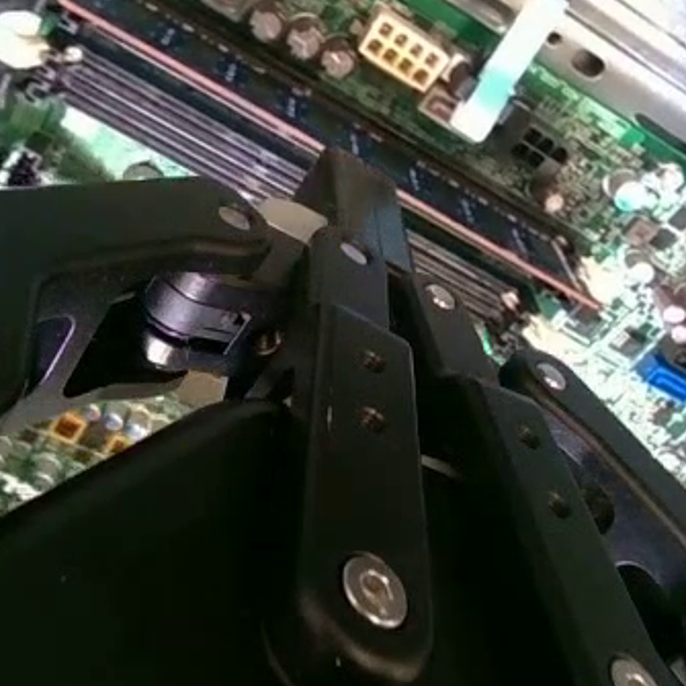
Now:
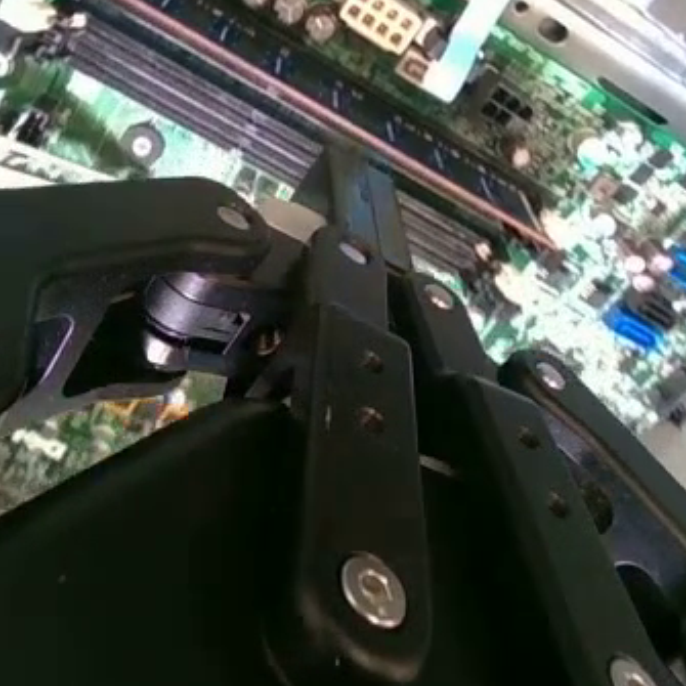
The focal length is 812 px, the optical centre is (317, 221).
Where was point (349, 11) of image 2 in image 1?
[369, 46]
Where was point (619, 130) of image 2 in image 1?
[659, 171]
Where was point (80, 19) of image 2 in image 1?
[76, 52]
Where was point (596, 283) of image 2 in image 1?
[630, 331]
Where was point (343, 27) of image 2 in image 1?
[361, 62]
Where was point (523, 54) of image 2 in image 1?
[557, 90]
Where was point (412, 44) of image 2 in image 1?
[438, 81]
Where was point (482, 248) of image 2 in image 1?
[509, 297]
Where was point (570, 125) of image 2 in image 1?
[605, 166]
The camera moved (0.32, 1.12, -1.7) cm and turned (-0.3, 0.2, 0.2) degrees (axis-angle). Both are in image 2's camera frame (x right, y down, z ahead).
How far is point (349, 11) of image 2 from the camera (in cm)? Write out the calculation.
Same point in image 1: (369, 46)
Lens distortion: small
Without the rotation = (369, 46) rotated by (0.3, -0.2, -0.2) degrees = (366, 41)
Disparity in y = 41 − 11 = 30 px
Pixels from centre = 41 − 221 = -180 px
Depth = (focal length × move down − pixels from centre × move ahead) / disparity = (812 × 1.12 − (-180) × (-1.7)) / 30 = (909.44 − 306) / 30 = 603.44 / 30 = 20.1 cm
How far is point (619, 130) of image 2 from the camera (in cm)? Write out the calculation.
Same point in image 1: (659, 171)
Lens distortion: small
Without the rotation = (659, 171) rotated by (0.3, -0.2, -0.2) degrees = (656, 166)
Disparity in x = 656 − 619 = 37 px
Pixels from centre = 656 − 317 = 339 px
Depth = (focal length × move right − pixels from centre × move ahead) / disparity = (812 × 0.32 − 339 × (-1.7)) / 37 = (259.84 − (-576.3)) / 37 = 836.14 / 37 = 22.6 cm
